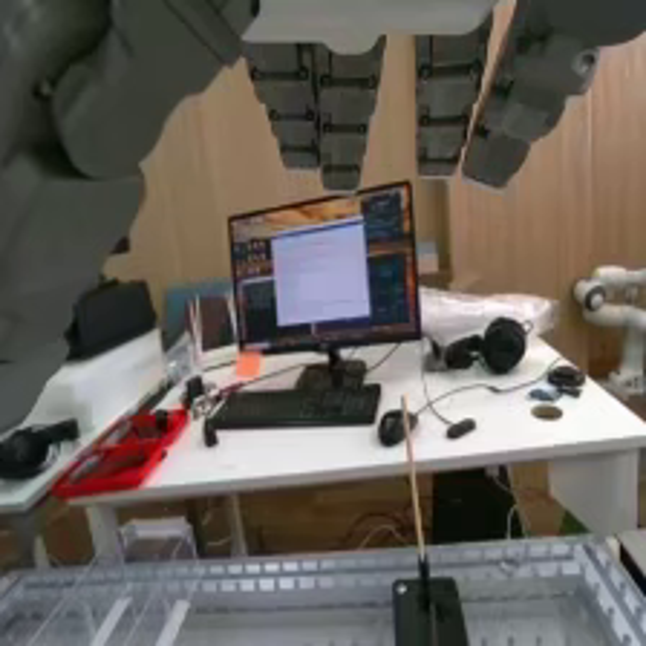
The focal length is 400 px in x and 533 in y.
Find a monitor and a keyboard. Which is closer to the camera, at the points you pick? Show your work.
Monitor: at (327, 275), depth ≈ 108.9 cm
Keyboard: at (359, 408), depth ≈ 93.1 cm
Depths: 93.1 < 108.9
Closer to the camera: keyboard
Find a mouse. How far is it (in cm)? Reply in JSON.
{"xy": [390, 428], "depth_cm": 80.9}
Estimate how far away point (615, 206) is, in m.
2.37
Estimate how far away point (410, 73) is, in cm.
246.8
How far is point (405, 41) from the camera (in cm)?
244.4
